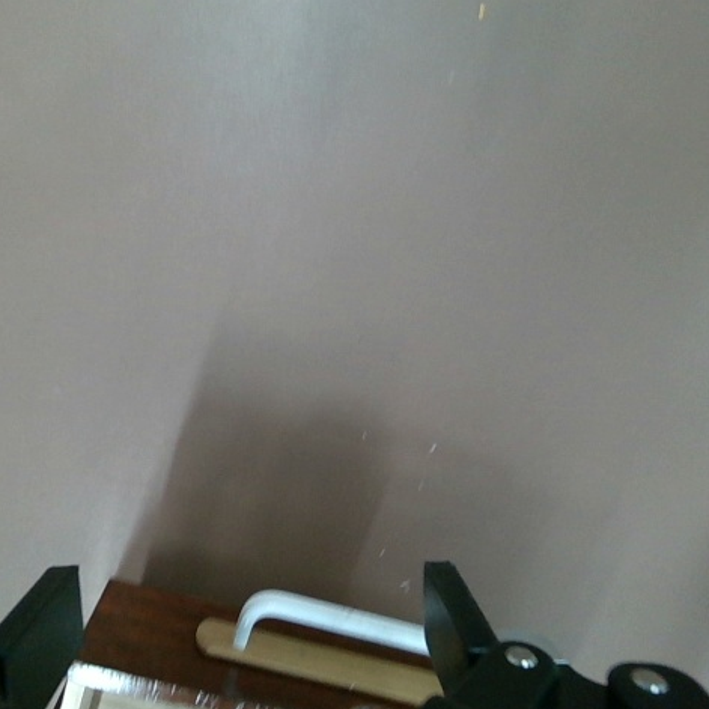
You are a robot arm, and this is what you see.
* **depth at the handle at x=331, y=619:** 31 centimeters
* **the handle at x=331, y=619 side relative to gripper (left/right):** Right
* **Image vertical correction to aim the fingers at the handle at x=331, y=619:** Down
